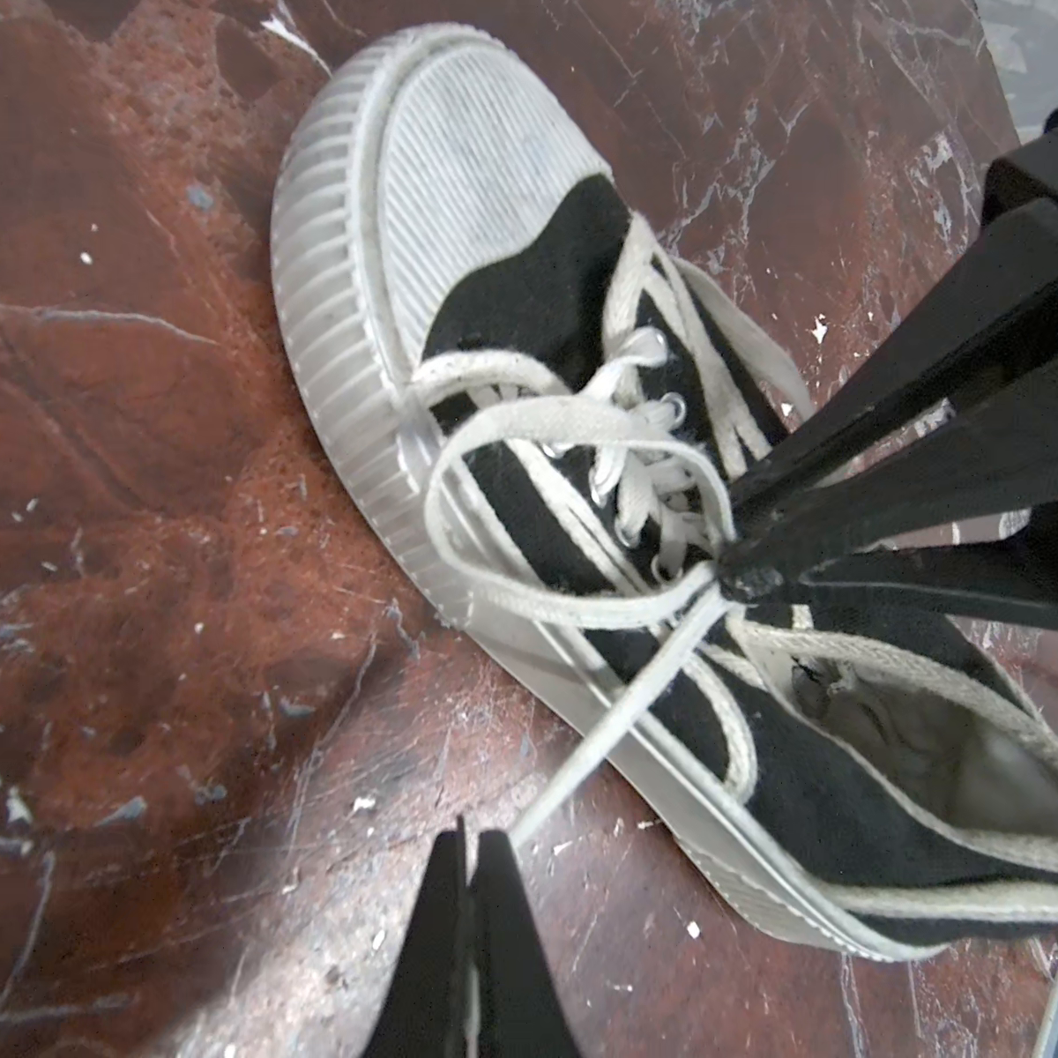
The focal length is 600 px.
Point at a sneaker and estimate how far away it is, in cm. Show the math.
Location: (532, 372)
Edges: (297, 131), (922, 956)
Span in the image = √((922 - 297)² + (956 - 131)²) = 1035 px
Real span ≈ 21.9 cm
Depth = focal length × real span / span in the image = 600 × 21.9 / 1035 = 12.7 cm
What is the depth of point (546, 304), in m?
0.128
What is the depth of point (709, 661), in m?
0.127
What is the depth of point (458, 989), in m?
0.065
